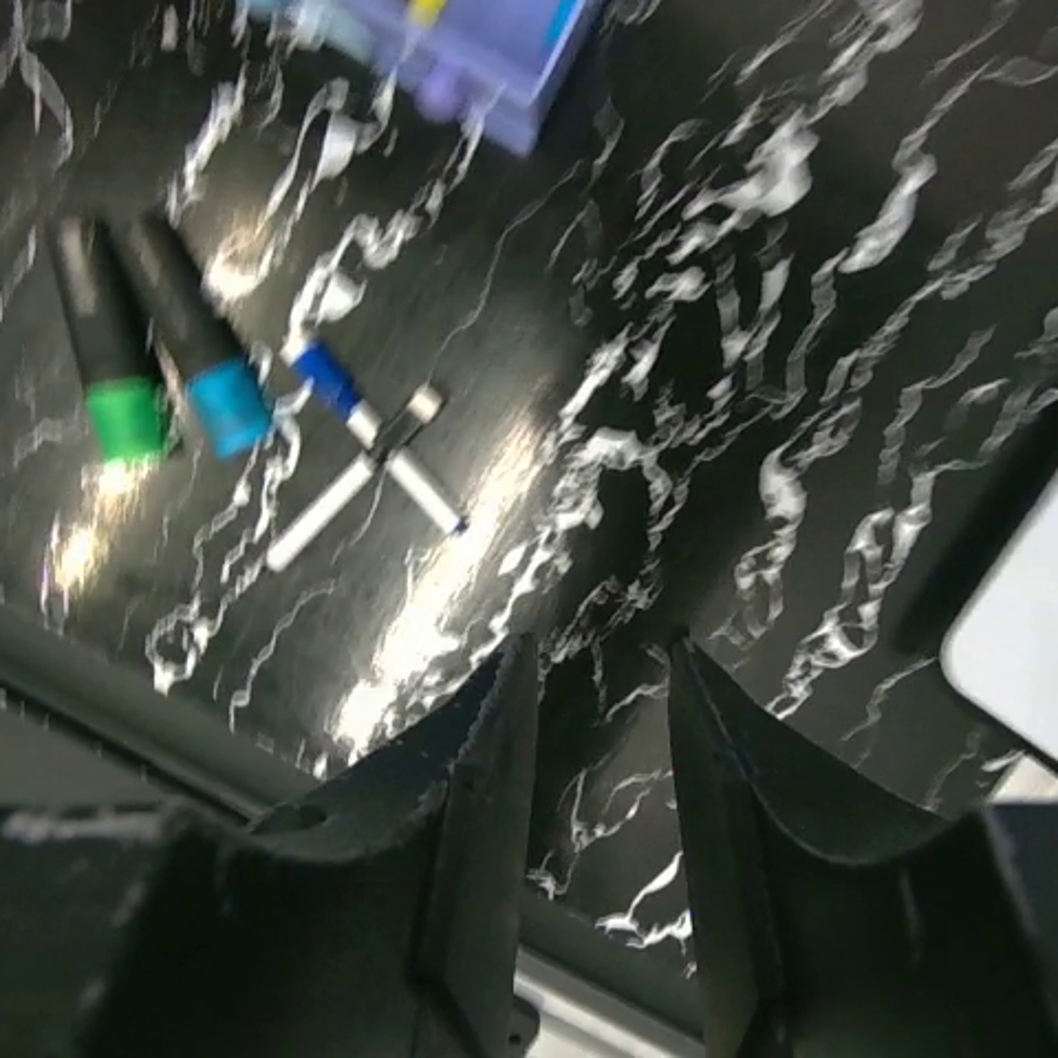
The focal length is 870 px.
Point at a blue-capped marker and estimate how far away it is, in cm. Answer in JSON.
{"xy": [199, 342], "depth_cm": 36.3}
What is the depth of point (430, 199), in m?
0.371
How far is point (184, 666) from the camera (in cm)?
40.5
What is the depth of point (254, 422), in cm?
37.7
